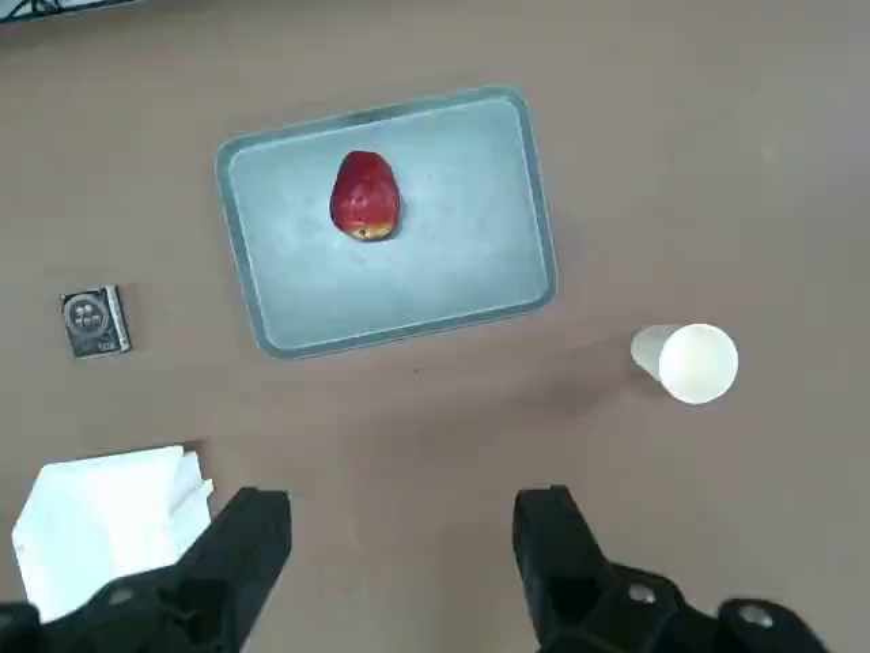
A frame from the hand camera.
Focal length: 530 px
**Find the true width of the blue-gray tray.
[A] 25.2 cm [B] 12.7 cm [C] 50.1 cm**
A

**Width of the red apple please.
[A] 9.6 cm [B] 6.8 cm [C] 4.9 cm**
B

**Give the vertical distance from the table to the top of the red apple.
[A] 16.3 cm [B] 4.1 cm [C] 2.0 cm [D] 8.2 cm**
D

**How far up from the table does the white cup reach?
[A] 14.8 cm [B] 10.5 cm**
B

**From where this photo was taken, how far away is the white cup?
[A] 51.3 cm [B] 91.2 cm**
A

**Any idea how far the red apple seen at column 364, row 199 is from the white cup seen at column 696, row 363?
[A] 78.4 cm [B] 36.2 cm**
B

